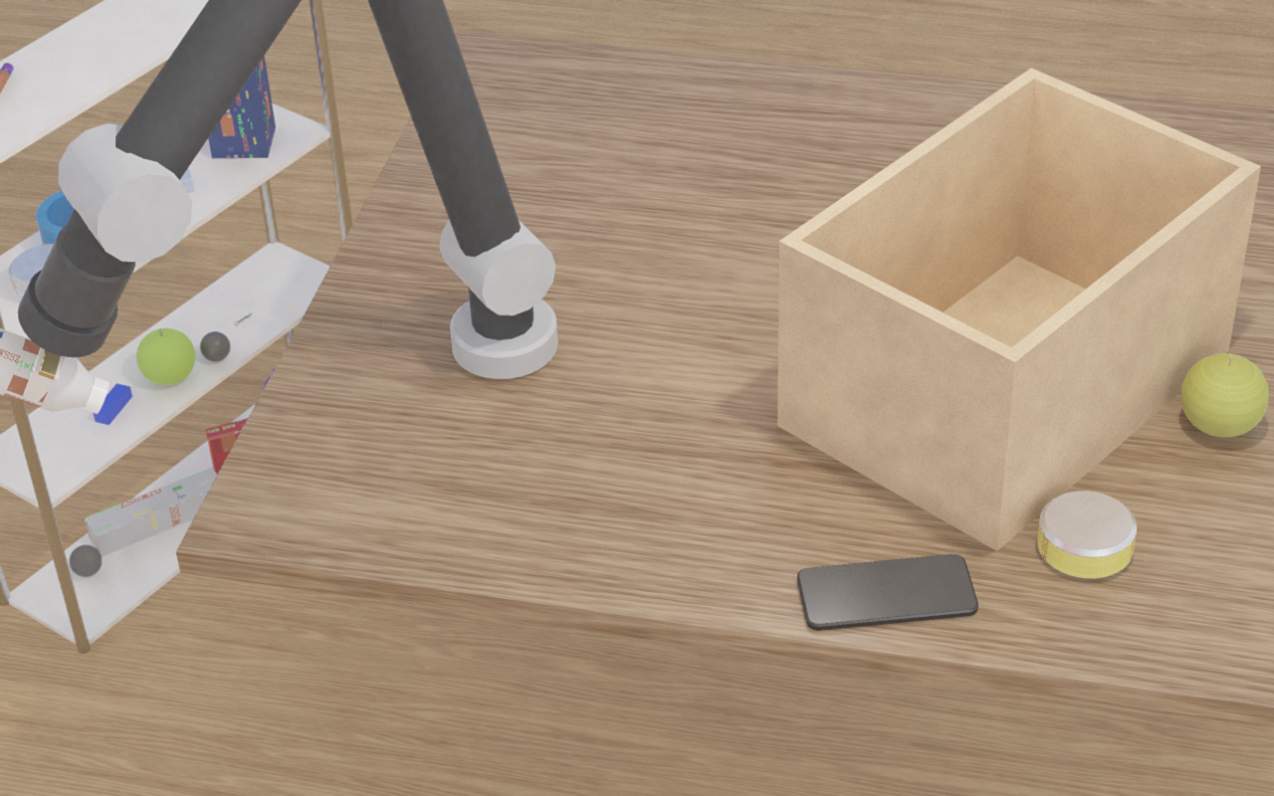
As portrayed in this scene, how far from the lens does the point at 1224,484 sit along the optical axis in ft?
6.968

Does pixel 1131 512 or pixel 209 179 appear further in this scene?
pixel 209 179

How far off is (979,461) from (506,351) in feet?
1.632

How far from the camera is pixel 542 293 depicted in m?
2.234

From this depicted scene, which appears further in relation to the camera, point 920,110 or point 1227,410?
point 920,110

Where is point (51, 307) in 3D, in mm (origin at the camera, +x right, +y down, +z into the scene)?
(-490, -75, 1924)

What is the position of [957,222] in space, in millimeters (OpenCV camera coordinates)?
(317, -173, 2267)

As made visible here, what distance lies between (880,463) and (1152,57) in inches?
80.71

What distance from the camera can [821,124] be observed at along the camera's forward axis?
102.30 inches

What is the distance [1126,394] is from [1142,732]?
79.8 centimetres

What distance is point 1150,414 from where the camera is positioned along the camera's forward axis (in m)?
2.192

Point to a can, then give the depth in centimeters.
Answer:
(1087, 534), 202.8 centimeters

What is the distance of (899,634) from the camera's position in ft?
6.534

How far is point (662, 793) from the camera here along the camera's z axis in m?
2.745

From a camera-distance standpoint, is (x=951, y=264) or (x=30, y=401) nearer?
(x=30, y=401)

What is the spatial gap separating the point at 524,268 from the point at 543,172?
1.193 ft

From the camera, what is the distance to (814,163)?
254.0cm

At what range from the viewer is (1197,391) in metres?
2.138
